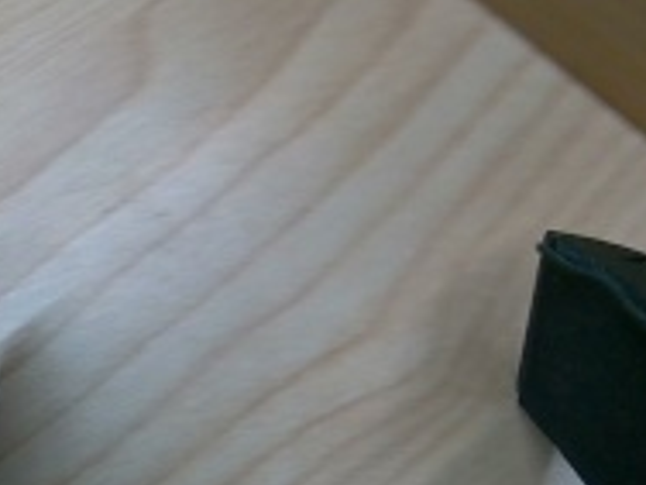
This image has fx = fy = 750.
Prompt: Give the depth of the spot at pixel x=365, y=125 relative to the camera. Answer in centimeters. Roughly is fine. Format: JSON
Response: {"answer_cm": 12}

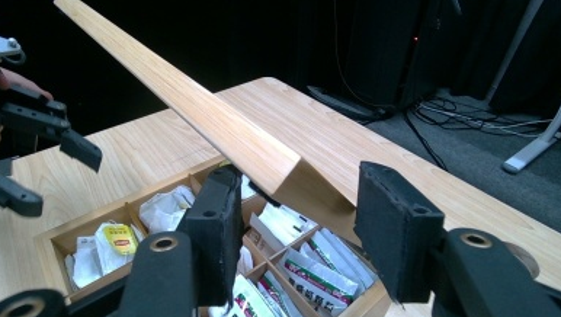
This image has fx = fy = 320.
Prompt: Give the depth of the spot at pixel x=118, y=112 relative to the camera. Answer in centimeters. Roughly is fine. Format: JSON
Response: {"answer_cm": 106}

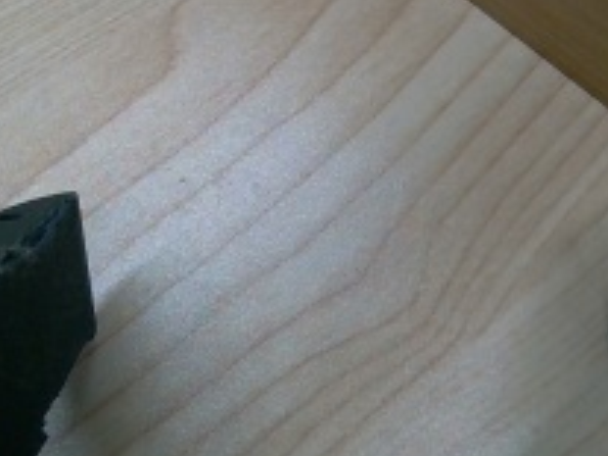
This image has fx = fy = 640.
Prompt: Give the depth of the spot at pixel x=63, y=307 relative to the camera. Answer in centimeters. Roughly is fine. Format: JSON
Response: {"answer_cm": 8}

